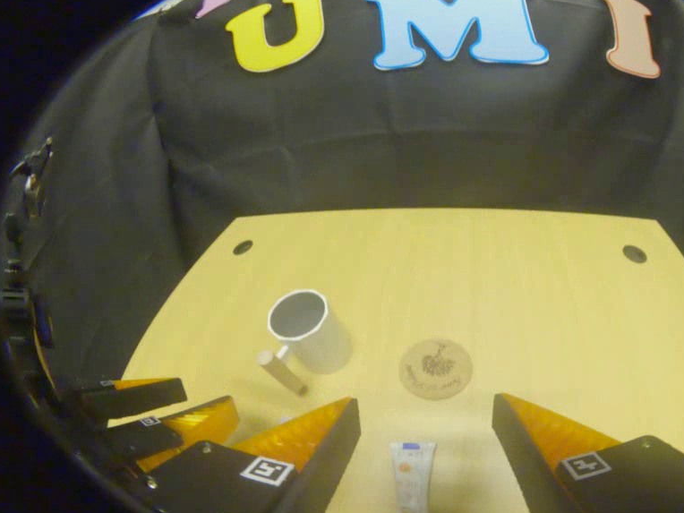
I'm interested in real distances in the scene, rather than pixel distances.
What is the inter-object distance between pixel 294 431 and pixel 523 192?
63.5 cm

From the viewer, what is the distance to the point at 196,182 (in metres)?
0.89

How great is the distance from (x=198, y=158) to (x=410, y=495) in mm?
1061

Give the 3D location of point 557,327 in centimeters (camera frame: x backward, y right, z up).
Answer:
(-28.2, 26.2, -9.4)

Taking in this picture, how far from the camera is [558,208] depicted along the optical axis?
20.15 inches

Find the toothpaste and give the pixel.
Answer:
[412, 491]

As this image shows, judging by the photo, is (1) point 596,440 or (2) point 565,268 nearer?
(1) point 596,440

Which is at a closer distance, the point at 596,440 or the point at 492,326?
the point at 596,440

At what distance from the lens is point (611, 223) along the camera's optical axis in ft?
1.30

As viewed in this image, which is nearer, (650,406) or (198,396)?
(650,406)

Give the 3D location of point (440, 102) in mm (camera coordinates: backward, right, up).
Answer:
(-489, 166, 353)

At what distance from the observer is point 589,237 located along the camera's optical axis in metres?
0.38

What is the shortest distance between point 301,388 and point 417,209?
475 millimetres

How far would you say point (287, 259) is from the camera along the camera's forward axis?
581mm

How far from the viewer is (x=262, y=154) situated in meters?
0.76

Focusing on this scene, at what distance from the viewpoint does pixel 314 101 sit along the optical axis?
0.60 metres

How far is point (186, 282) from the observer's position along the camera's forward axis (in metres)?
0.65

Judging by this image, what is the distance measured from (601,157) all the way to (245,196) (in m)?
0.95
